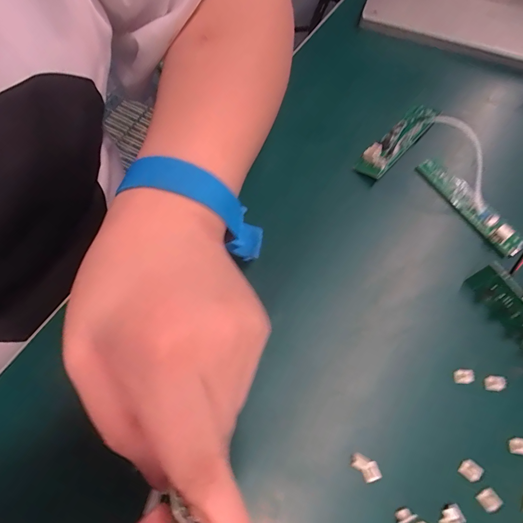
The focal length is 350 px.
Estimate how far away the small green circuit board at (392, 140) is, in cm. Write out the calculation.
Edge pixels: (428, 107), (362, 175)
True span ≈ 6.9 cm
Span in pixels = sqrt((428 - 362)^2 + (175 - 107)^2) = 95 px
Depth = focal length * true span / span in pixels = 350 * 6.9 / 95 = 25.4 cm
